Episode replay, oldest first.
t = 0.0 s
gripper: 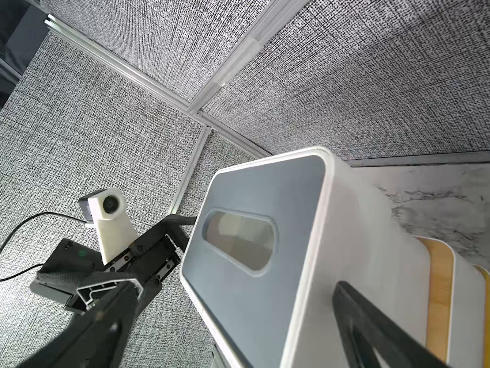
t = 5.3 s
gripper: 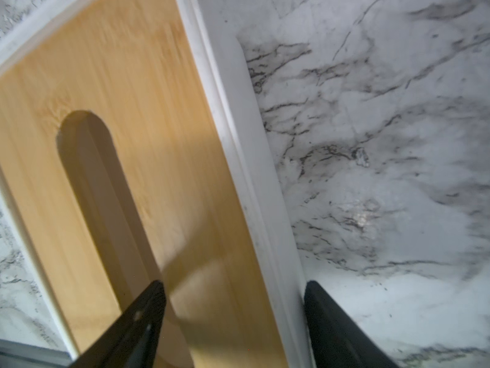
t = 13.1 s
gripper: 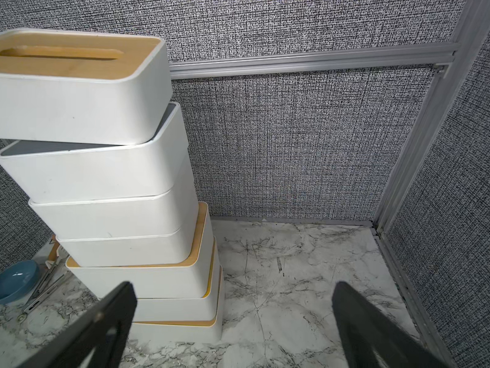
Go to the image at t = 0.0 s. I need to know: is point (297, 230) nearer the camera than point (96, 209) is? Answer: Yep.
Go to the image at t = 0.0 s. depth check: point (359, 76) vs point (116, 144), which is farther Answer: Point (116, 144).
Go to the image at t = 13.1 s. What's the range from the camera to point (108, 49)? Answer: Around 20.5 cm.
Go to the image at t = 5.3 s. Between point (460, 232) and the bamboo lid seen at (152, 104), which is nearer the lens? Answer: The bamboo lid seen at (152, 104).
